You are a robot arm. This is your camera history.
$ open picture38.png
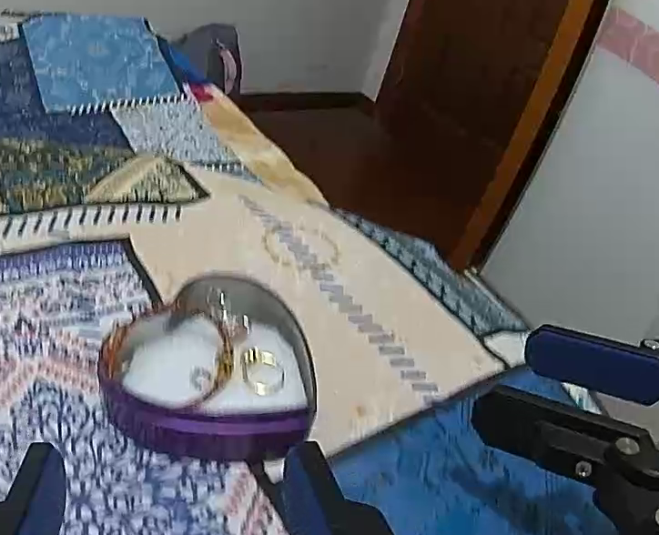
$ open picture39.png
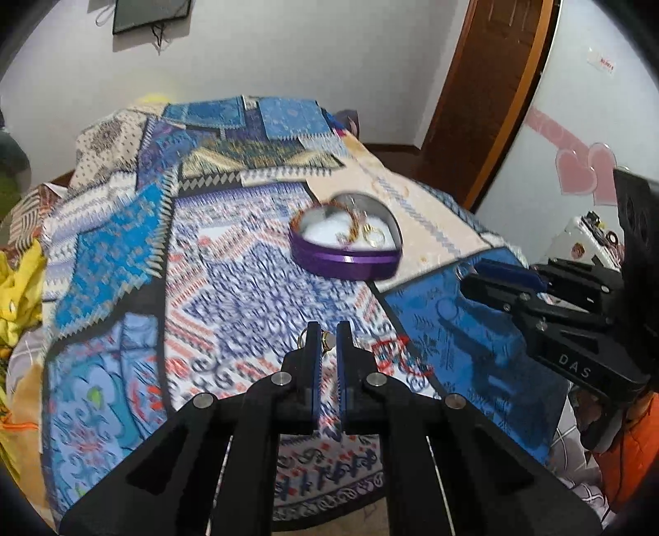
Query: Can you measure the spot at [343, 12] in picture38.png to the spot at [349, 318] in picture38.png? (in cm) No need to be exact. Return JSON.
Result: {"estimate_cm": 195}
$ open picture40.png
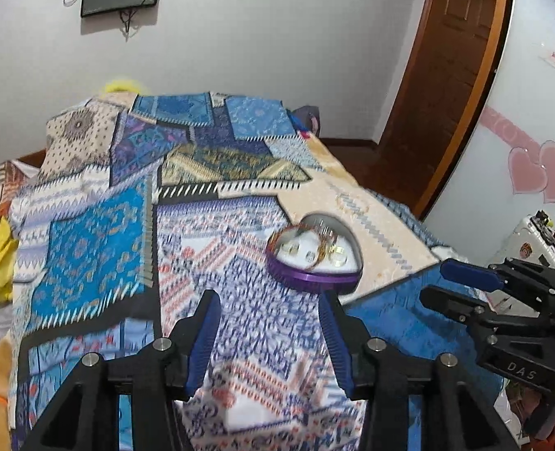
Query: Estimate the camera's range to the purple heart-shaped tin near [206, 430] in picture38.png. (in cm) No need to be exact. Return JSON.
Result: {"estimate_cm": 22}
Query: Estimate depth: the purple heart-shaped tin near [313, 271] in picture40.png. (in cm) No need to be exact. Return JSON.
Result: {"estimate_cm": 23}
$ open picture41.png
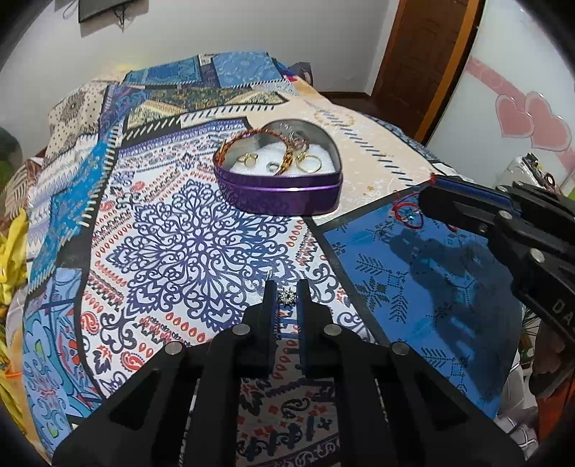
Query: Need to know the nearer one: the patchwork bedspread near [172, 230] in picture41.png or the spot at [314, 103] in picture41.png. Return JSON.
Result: {"estimate": "patchwork bedspread near [172, 230] in picture41.png"}
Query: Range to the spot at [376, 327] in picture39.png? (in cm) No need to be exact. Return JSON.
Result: {"estimate_cm": 19}
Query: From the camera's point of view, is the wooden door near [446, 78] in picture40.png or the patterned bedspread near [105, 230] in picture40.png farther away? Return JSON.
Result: {"estimate": "wooden door"}
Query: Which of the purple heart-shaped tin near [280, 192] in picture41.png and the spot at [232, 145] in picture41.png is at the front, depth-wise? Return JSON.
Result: {"estimate": "purple heart-shaped tin near [280, 192] in picture41.png"}
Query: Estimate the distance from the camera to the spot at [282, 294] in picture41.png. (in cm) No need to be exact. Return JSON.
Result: {"estimate_cm": 13}
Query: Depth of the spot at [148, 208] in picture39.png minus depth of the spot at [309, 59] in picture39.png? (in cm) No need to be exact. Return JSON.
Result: {"estimate_cm": -87}
